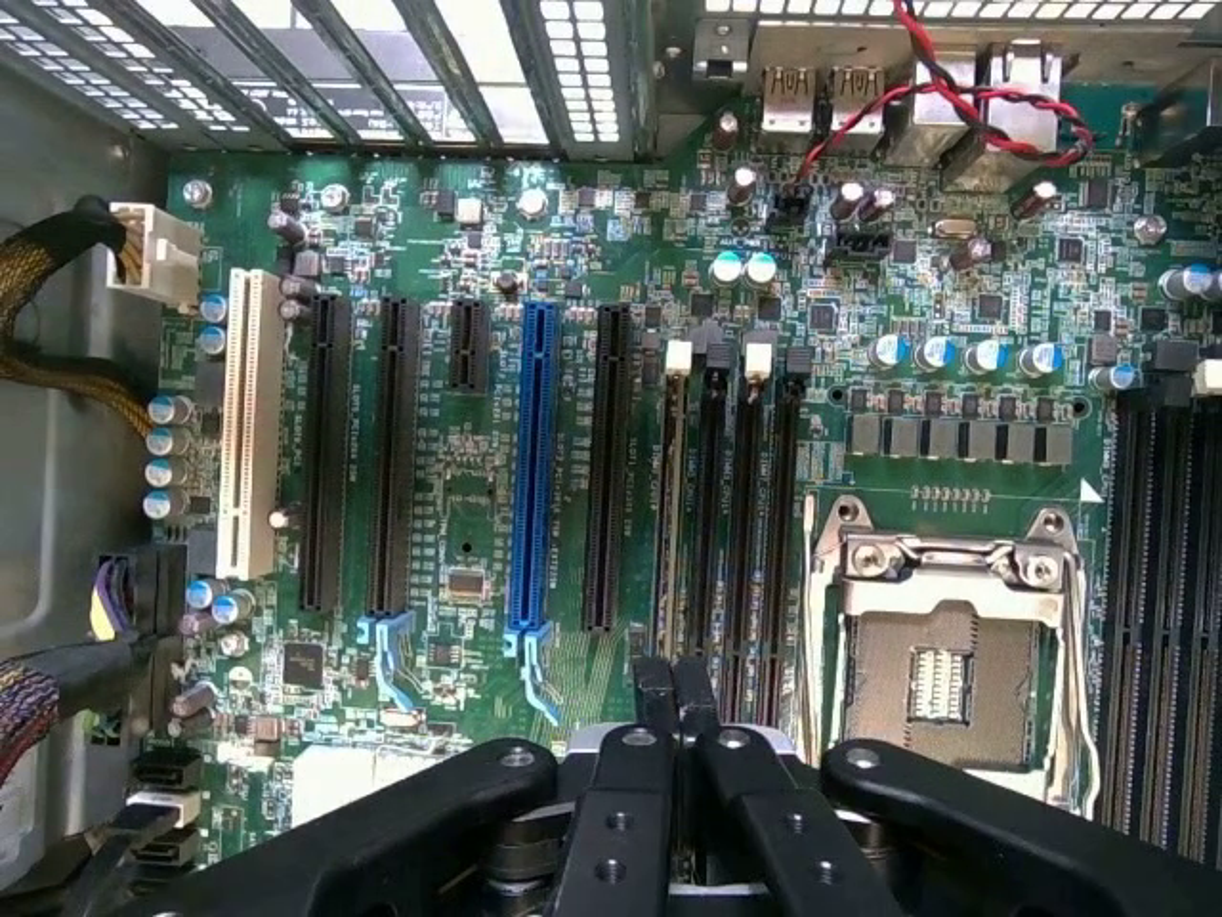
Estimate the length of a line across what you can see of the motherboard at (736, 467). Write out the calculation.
Actual size ≈ 27.1 cm
Edge pixels: (147, 500), (1116, 447)
Size in the image = √((1116 - 147)² + (500 - 447)²) = 970 px
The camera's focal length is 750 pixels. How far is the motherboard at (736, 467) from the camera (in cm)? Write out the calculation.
Depth = focal length · actual size / size in the image = 750 · 27.1 / 970 = 21.0 cm
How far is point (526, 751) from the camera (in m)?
0.105
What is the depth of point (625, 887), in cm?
7.3
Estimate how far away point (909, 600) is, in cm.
20.1
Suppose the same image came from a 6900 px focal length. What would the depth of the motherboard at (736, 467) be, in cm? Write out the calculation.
Depth = focal length · actual size / size in the image = 6900 · 27.1 / 970 = 192.8 cm
